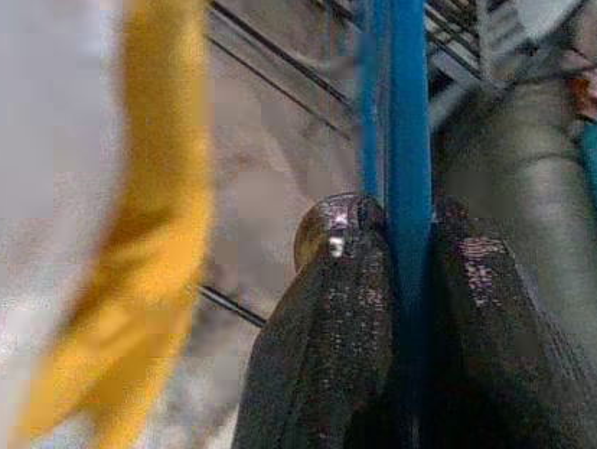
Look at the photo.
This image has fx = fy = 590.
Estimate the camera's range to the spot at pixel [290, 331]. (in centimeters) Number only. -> 6.5
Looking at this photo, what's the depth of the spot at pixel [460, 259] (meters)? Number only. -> 0.072
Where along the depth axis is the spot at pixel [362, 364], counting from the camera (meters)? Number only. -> 0.062
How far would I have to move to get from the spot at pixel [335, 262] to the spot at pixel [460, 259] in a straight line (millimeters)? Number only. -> 16
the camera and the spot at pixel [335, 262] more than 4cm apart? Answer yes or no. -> yes
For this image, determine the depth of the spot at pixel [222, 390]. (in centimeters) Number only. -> 92.8
